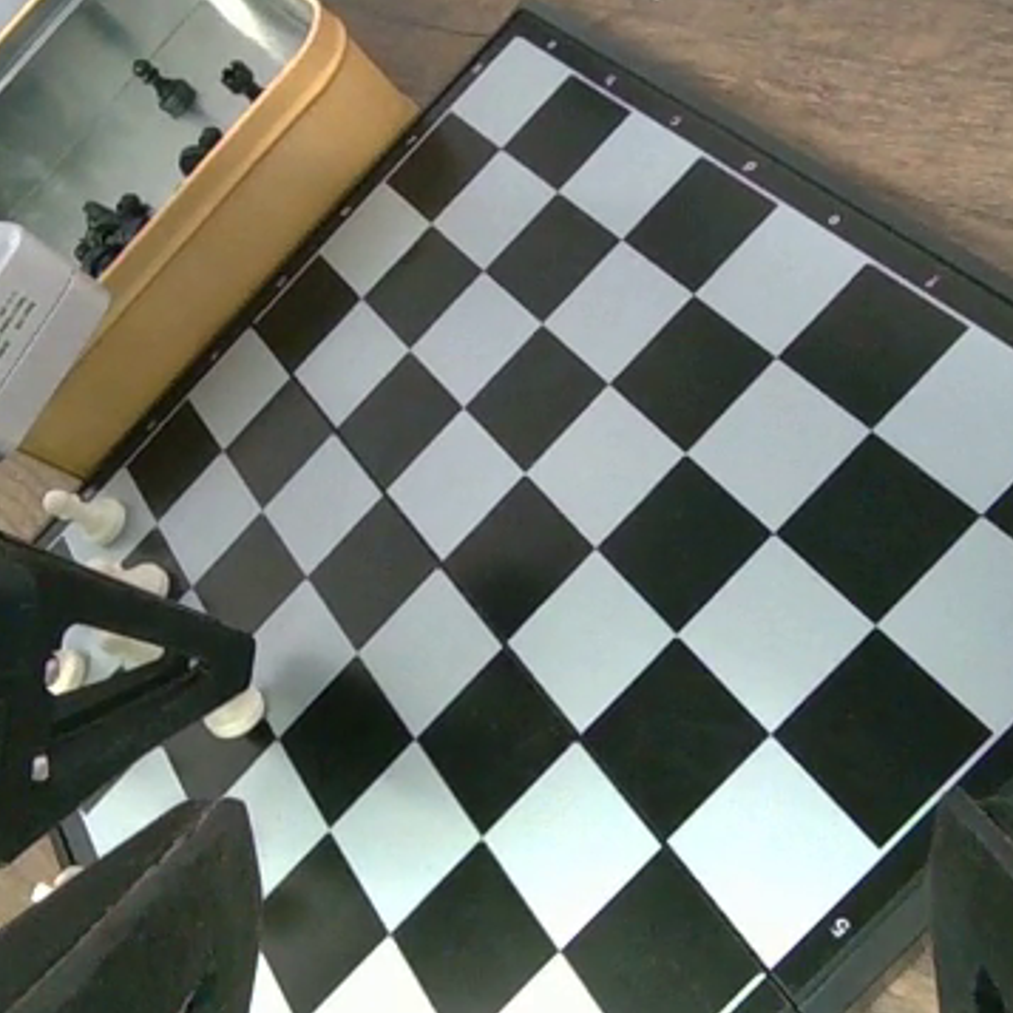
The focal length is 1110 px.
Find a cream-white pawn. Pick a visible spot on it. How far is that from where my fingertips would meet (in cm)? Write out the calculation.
Where the fingertips would meet: at (591, 867), depth ≈ 9.5 cm
Cream-white pawn: at (97, 517), depth ≈ 35.0 cm
Forward = object depth - fingertip depth = 35.0 - 9.5 = 25.5 cm
Right of the fingertips ≈ -15.3 cm
Down from the fingertips ≈ -1.9 cm
Straight-line distance = sqrt(forward^2 + right^2 + down^2) = sqrt(25.5^2 + (-15.3)^2 + (-1.9)^2) = 29.8 cm
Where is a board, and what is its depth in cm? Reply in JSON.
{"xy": [665, 517], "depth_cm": 26.3}
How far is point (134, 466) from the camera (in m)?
0.36
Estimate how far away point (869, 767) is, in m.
0.22
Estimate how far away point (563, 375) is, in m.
0.29
